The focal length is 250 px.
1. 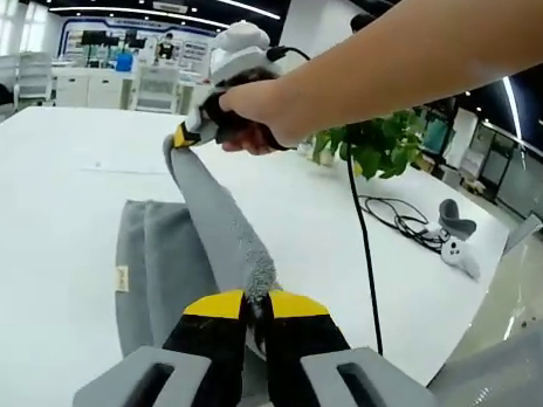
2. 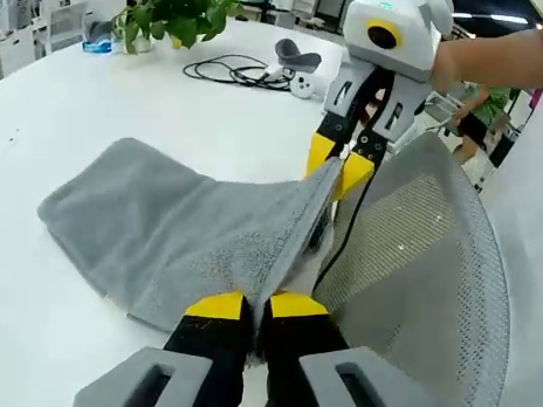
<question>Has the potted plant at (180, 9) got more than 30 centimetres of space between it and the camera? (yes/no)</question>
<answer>Yes.</answer>
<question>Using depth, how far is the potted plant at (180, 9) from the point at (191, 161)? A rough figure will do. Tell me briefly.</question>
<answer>Approximately 48 centimetres.</answer>
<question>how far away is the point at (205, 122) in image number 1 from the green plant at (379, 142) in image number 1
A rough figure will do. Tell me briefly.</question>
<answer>About 55 centimetres.</answer>
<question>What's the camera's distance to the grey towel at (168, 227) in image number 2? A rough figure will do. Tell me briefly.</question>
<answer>Maybe 25 centimetres.</answer>
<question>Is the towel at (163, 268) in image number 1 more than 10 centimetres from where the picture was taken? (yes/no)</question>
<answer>Yes.</answer>
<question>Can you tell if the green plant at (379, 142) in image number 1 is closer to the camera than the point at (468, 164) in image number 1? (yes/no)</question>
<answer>Yes.</answer>
